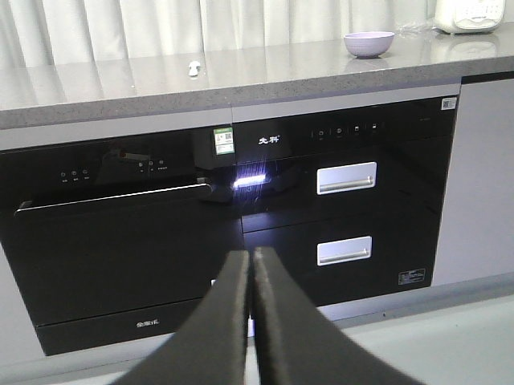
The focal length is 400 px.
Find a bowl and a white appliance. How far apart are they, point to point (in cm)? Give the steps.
Bowl: at (363, 44), depth ≈ 102.9 cm
White appliance: at (458, 16), depth ≈ 130.1 cm
Gap across the image ≈ 42.6 cm
Depth gap = 130.1 - 102.9 = 27.2 cm
Distance = sqrt(gap across the image^2 + depth gap^2) = sqrt(42.6^2 + 27.2^2) = 50.5 cm
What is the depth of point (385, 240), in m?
1.159
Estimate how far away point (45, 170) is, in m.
0.899
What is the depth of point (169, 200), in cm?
96.0
